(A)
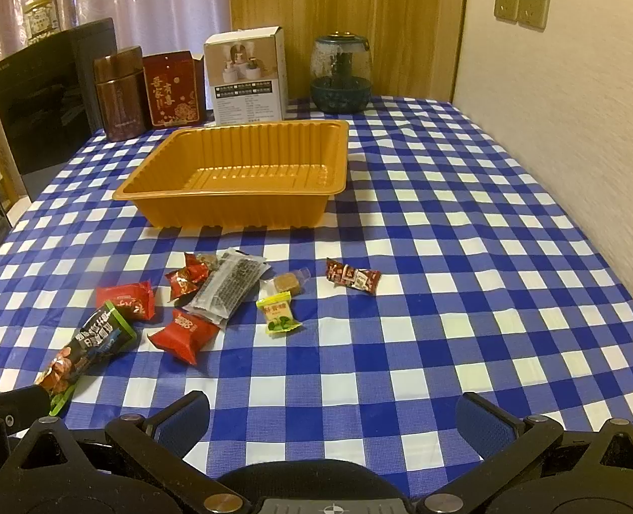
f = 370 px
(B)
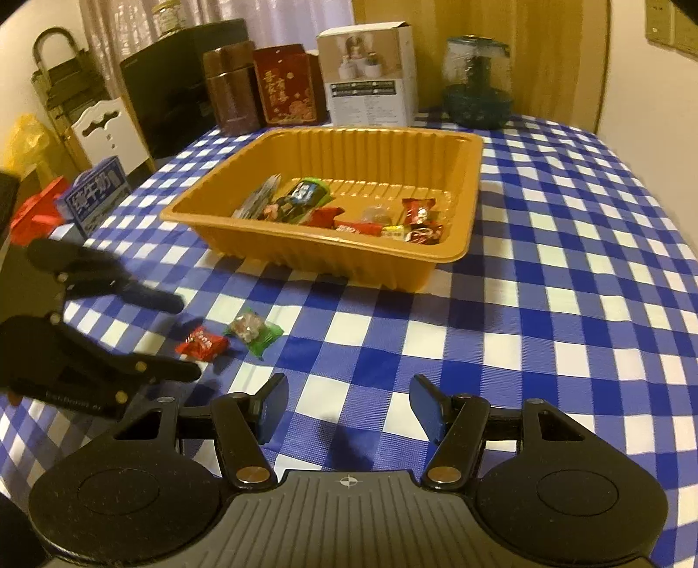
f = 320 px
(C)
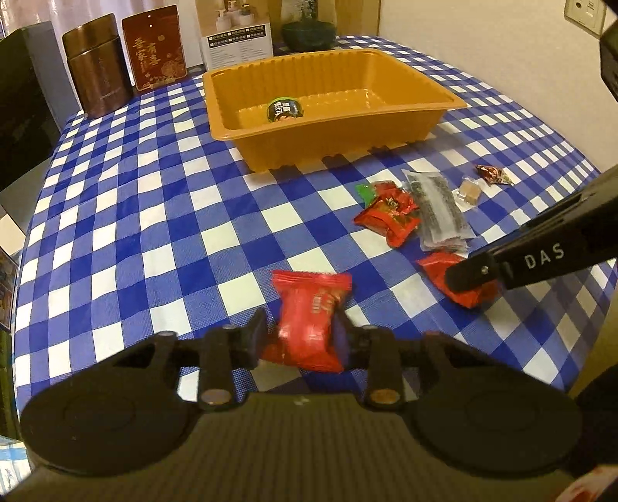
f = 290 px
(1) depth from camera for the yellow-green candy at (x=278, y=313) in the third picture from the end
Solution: 12.6 inches.
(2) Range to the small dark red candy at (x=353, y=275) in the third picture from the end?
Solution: Depth: 13.9 inches.
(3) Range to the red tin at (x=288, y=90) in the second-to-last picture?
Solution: That's 19.7 inches.
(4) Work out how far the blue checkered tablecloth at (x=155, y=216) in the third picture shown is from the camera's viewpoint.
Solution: 9.6 inches.
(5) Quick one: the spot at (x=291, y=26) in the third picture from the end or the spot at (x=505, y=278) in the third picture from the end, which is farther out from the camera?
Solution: The spot at (x=291, y=26) in the third picture from the end is deeper.
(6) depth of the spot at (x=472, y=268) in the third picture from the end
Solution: Roughly 14.8 inches.
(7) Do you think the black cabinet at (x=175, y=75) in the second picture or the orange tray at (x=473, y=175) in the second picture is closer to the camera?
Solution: Looks like the orange tray.
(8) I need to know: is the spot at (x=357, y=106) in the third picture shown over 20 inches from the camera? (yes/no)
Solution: No.
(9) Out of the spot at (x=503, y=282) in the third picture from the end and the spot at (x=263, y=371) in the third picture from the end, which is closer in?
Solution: The spot at (x=263, y=371) in the third picture from the end is the nearer one.
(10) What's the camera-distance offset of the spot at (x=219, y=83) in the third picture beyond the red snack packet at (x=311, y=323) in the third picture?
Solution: 7.6 inches farther.
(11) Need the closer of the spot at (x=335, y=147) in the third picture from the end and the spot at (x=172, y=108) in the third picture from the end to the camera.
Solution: The spot at (x=335, y=147) in the third picture from the end is in front.
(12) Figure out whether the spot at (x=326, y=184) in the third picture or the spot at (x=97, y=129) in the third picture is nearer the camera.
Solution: The spot at (x=326, y=184) in the third picture, by the look of it.
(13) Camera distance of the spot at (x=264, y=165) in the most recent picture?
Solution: About 10.8 inches from the camera.
